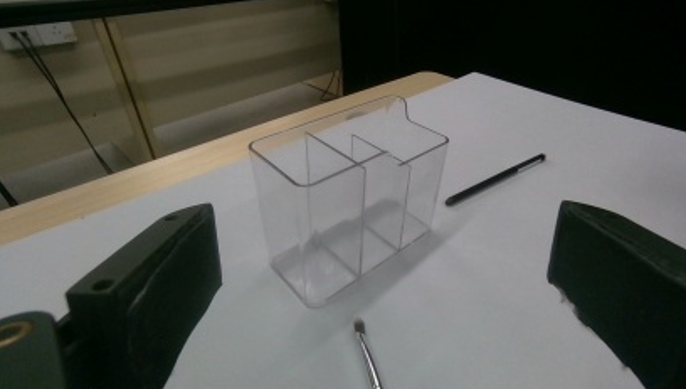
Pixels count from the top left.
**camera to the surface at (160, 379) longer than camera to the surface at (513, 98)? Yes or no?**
no

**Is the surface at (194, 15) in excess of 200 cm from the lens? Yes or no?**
no

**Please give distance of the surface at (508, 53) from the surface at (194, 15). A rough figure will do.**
approx 106 cm

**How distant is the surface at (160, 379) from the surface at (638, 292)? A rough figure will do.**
Looks like 9 cm.

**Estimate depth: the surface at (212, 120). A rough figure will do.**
It's about 183 cm away.

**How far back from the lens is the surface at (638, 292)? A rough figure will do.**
The surface at (638, 292) sits about 7 cm away.

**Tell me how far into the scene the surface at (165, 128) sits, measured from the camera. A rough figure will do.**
It's about 167 cm away.

